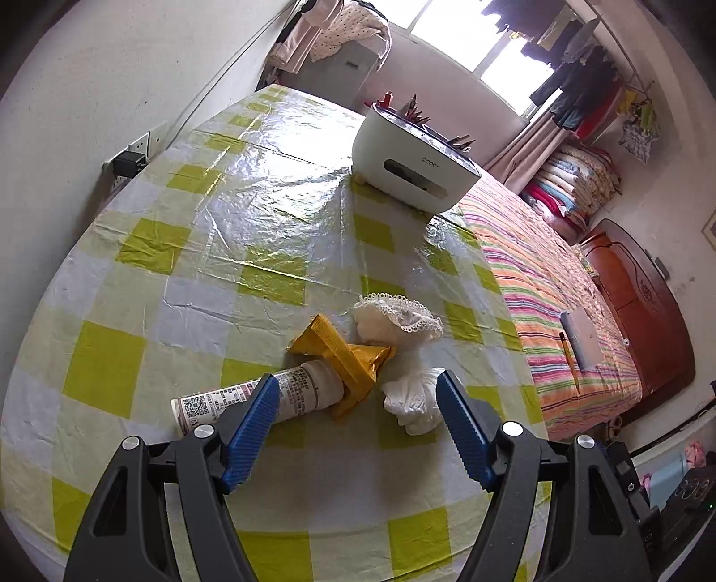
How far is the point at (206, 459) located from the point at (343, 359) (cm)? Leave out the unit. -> 10.0
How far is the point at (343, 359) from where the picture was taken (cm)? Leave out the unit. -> 15.4
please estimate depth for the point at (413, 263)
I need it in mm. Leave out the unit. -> 344
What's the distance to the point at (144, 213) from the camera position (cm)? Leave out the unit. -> 19.0
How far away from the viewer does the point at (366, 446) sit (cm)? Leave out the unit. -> 17.9
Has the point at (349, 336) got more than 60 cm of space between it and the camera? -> no
